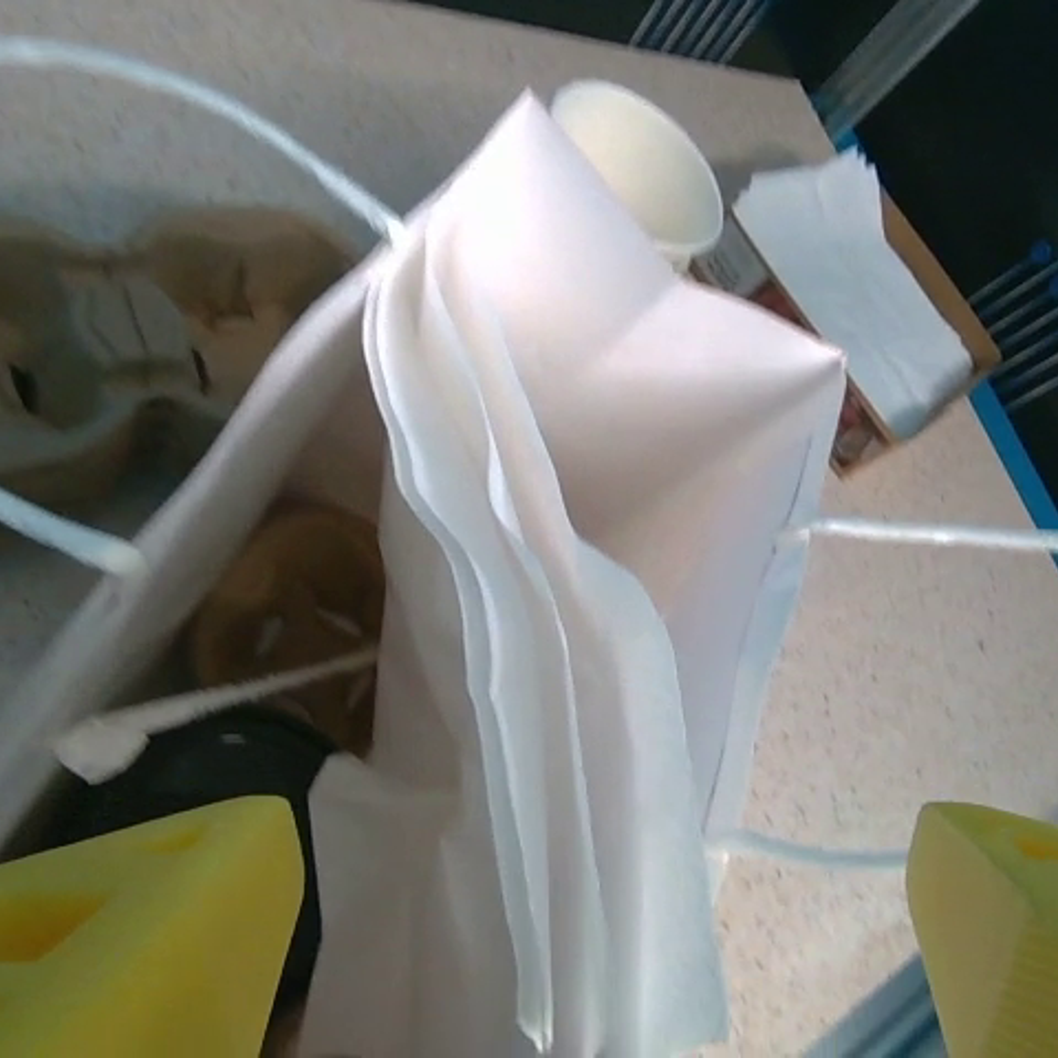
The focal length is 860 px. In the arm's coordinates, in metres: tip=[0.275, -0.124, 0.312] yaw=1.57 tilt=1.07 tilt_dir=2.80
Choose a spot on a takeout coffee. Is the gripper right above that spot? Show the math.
Takeout coffee: at (219, 761)
Spot straight below the gripper: (188, 946)
Offset right in the image ≈ -0.019 m (as if seen from straight overhead; perspective puts the point's pixel right of the landing spot)
Offset up in the image ≈ 0.041 m
Image right, in the arm's axes = (cos(yaw), sin(yaw)) = (cos(1.57), sin(1.57)) = (0.001, 1.000)
Image up, in the arm's axes = (-sin(yaw), cos(yaw)) = (-1.000, 0.001)
Move = offset right · image right + offset up · image up = -0.019 · (0.001, 1.000) + 0.041 · (-1.000, 0.001) = (-0.041, -0.019) m
New position = tip + move = (0.275, -0.124) + (-0.041, -0.019) = (0.234, -0.143) m
Distance to move = √((-0.041)² + (-0.019)²) = 0.045 m
Lined up (within 0.02 m)? 0.045 ≥ 0.02, so no
